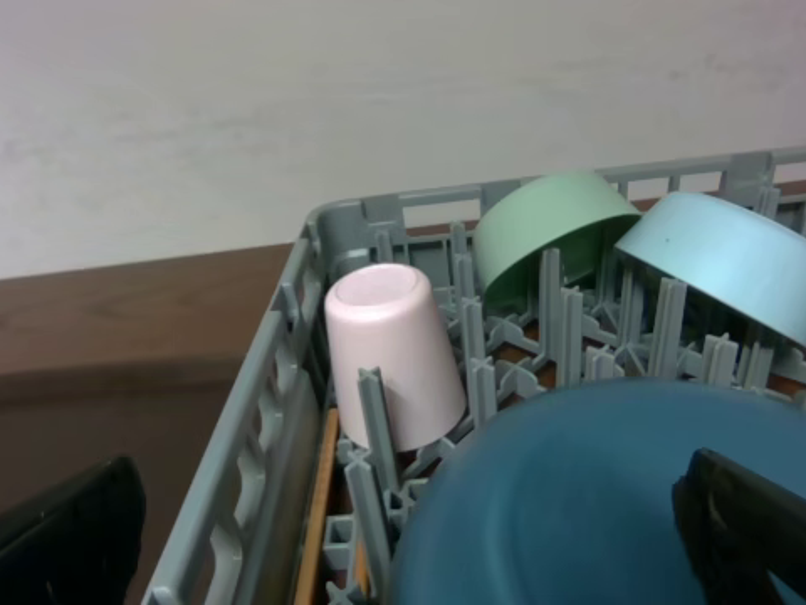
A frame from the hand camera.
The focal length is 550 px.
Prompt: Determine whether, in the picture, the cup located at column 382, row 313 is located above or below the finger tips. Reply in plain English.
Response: The cup located at column 382, row 313 appears above the finger tips in the picture.

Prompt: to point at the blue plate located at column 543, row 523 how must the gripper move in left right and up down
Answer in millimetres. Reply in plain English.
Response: 41mm to the right and 52mm down should do it.

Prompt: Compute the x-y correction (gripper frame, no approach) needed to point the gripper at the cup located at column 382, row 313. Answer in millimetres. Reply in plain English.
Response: In the gripper's own frame, pointing the fingers straight at the cup located at column 382, row 313 calls for a shift of 10mm to the left and 45mm down.

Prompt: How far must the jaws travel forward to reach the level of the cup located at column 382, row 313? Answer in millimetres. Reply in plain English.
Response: It's 168mm.

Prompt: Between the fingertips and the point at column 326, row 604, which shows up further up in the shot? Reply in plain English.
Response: The fingertips are further up in the shot.

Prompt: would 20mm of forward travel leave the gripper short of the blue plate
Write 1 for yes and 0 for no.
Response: 1

